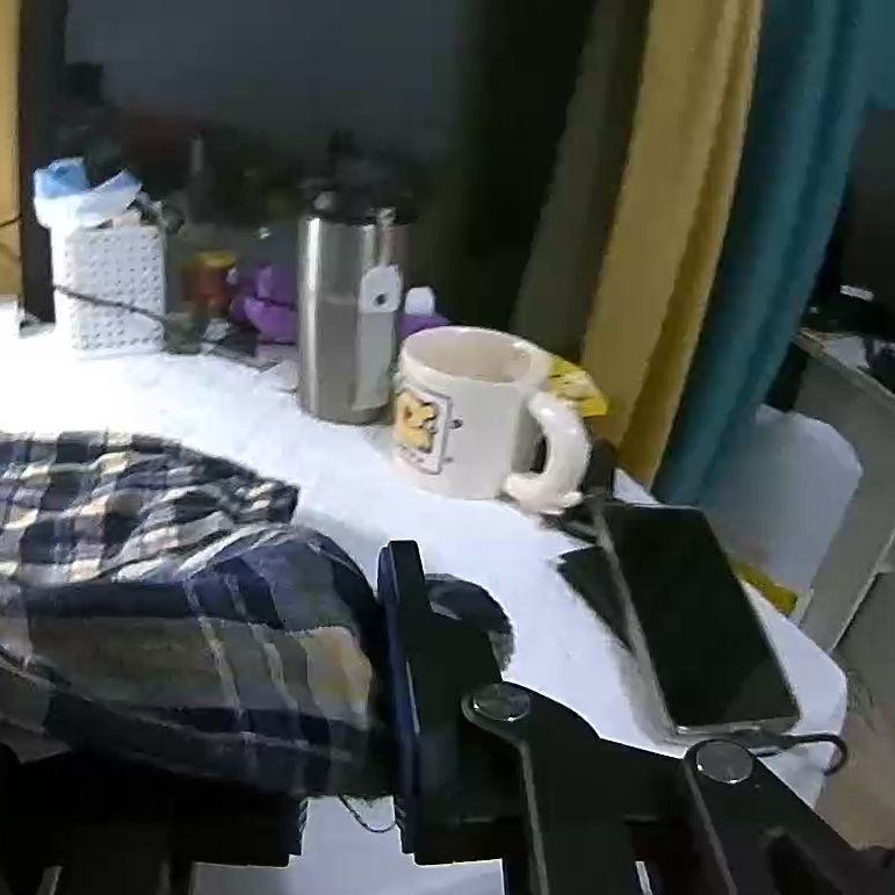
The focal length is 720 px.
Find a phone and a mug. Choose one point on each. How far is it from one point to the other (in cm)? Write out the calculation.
Phone: pixel (702, 640), depth: about 30.5 cm
Mug: pixel (470, 409), depth: about 42.3 cm
Offset across the image: about 15.0 cm
Depth offset = 42.3 - 30.5 = 11.8 cm
Distance = sqrt(offset across the image^2 + depth offset^2) = sqrt(15.0^2 + 11.8^2) = 19.1 cm
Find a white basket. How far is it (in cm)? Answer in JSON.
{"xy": [96, 262], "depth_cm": 57.1}
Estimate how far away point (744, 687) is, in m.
0.276
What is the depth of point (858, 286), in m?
0.911
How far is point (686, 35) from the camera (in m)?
0.592
